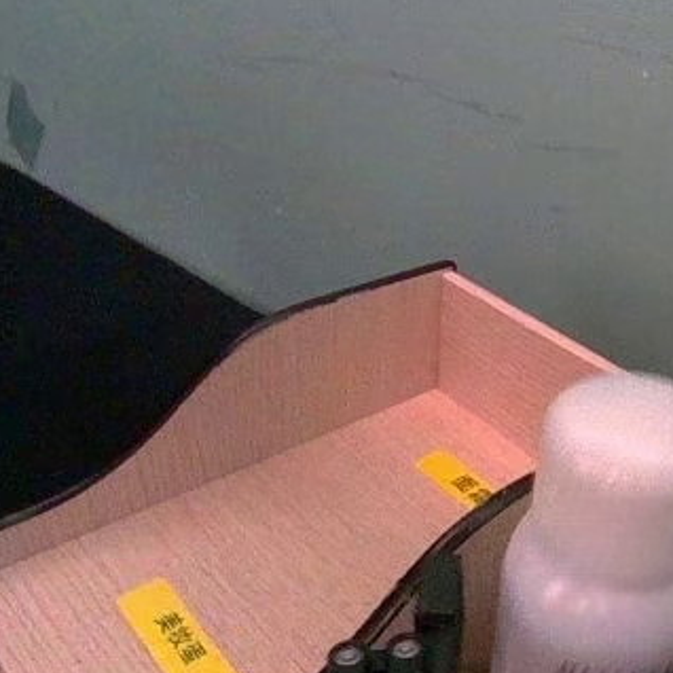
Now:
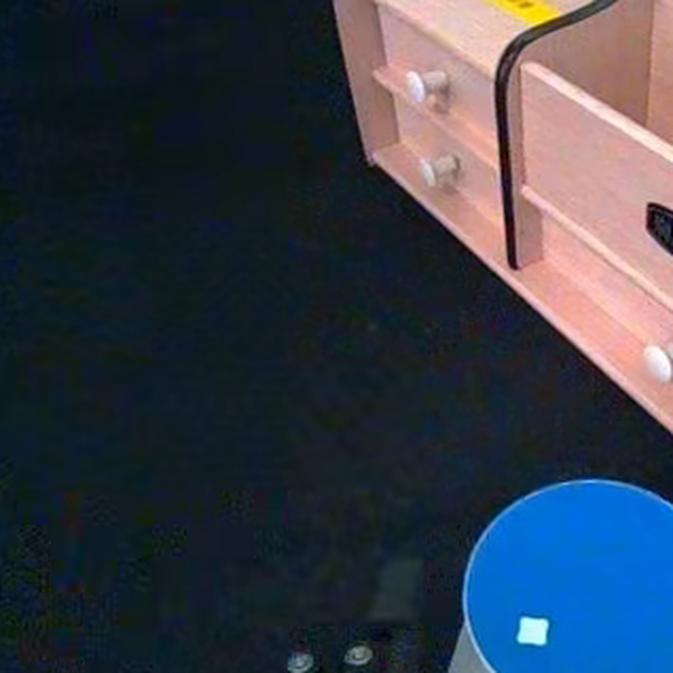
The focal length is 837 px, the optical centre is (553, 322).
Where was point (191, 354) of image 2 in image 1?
out of view
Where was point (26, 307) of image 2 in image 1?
out of view
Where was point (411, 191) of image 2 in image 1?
out of view
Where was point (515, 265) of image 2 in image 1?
out of view
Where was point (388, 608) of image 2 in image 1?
on the gripper
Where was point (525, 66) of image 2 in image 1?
out of view
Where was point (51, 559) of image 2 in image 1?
out of view
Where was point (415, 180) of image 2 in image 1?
out of view
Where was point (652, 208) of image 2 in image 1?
out of view
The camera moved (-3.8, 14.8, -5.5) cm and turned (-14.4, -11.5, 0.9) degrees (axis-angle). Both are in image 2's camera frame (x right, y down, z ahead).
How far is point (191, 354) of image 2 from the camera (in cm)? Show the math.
Match in image 1: out of view, so can't triangulate
Depth ≈ 30.3 cm
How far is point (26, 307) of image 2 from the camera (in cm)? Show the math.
Match in image 1: out of view, so can't triangulate
Depth ≈ 32.3 cm
